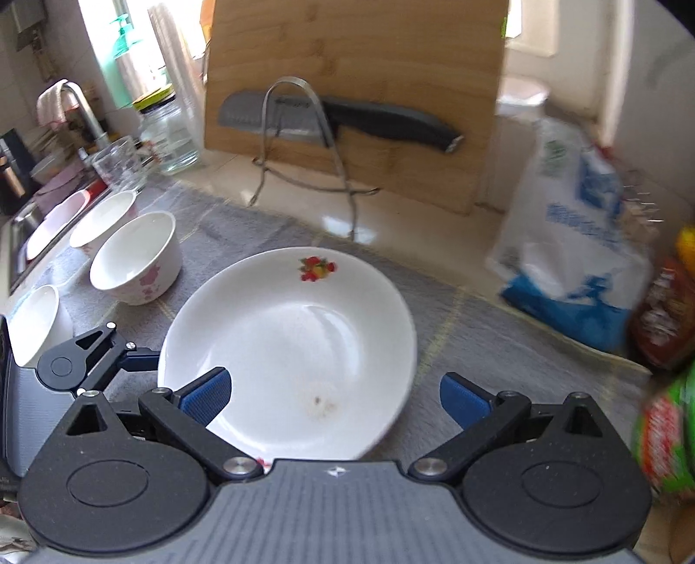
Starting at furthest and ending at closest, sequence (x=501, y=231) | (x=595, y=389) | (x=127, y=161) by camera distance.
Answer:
(x=127, y=161)
(x=501, y=231)
(x=595, y=389)

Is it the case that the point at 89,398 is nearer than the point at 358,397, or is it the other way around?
the point at 89,398

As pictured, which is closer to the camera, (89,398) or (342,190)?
(89,398)

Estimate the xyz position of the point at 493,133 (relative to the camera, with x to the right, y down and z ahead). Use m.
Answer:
(0.115, -0.115, 0.195)

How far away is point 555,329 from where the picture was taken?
203 millimetres

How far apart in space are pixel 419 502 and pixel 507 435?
35 millimetres

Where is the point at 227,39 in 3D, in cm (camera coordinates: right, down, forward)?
(-12.9, -30.4, 28.8)

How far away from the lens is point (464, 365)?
0.211 m

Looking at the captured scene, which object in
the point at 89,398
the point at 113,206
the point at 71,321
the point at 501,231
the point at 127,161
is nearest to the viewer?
the point at 89,398

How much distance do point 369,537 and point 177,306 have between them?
0.953ft

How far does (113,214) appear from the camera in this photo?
14.78 inches

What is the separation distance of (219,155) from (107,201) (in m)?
0.194

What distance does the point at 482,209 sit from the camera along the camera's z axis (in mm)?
313

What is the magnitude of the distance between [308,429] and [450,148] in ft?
0.686

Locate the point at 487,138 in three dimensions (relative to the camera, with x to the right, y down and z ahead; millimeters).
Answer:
(109, -110, 195)

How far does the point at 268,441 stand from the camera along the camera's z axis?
189mm

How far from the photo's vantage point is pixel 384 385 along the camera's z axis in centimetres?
18.7

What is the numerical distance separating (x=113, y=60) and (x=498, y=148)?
951 mm

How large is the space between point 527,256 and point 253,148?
0.973 ft

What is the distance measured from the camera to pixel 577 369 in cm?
18.7

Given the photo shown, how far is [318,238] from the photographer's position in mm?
311

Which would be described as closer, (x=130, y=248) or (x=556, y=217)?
(x=556, y=217)

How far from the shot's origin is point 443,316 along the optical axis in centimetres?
23.9
